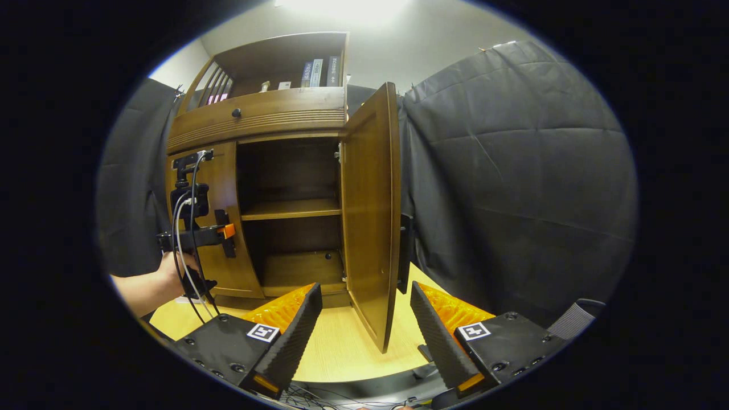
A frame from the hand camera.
| which nearer point 315,208 vs point 300,148 | Point 315,208. |
| point 315,208–point 248,124 distance | 31.2 centimeters. |
| camera depth of point 388,171 | 18.3 centimeters. |
| point 233,196 z-depth | 36.0 centimeters. |
| distance from camera to point 248,124 | 33.0 centimeters. |
| distance camera to point 507,242 | 59.8 centimeters. |
| viewer distance to point 355,101 | 115.6 centimeters. |
| point 233,196 distance from point 300,148 | 38.2 centimeters. |
